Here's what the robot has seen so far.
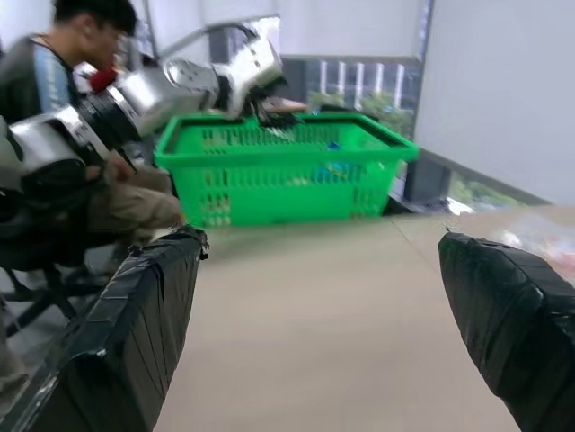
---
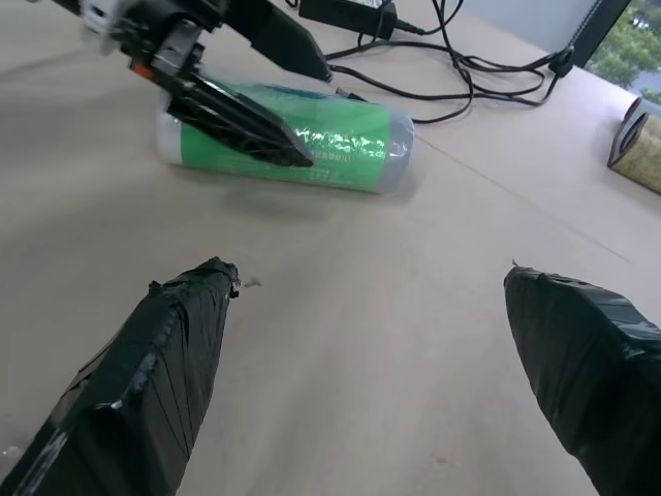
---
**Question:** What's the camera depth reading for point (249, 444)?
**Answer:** Approx. 14.3 centimeters

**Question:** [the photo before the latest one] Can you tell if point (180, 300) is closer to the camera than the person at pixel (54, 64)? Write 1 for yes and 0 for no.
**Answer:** 1

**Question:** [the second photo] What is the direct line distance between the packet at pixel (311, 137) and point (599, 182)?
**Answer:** Approx. 28.6 centimeters

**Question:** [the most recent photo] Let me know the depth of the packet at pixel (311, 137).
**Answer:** Approx. 23.1 centimeters

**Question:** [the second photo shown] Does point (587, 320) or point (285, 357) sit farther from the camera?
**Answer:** Point (285, 357)

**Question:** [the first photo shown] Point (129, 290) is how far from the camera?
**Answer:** Approx. 6.6 centimeters

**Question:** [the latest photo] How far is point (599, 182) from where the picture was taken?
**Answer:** Approx. 36.2 centimeters

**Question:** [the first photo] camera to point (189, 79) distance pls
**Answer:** Approx. 37.9 centimeters

